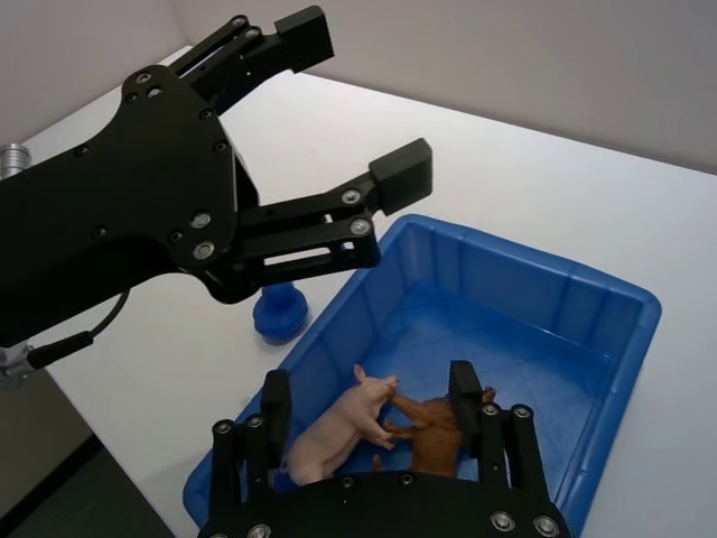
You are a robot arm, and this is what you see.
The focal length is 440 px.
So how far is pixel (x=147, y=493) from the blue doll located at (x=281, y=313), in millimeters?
Roughly 163 millimeters.
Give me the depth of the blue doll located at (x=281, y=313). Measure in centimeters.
Estimated at 36.3 centimeters.
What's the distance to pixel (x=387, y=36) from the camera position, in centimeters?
That's 54.3 centimeters.
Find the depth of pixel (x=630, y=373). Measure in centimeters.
Roughly 23.3 centimeters.
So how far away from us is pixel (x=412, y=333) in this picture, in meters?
Depth: 0.348 meters.
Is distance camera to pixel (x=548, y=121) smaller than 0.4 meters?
No.
